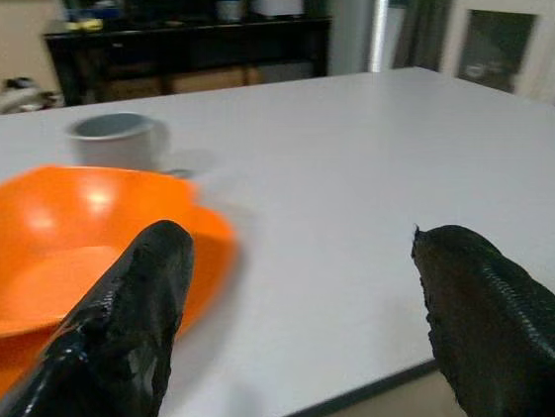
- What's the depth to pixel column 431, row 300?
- approximately 9.2 cm
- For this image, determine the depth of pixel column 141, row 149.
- approximately 37.4 cm
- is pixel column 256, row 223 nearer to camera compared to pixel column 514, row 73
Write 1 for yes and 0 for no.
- 1
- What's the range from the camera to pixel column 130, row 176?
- approximately 33.6 cm
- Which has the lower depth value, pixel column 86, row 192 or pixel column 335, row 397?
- pixel column 335, row 397
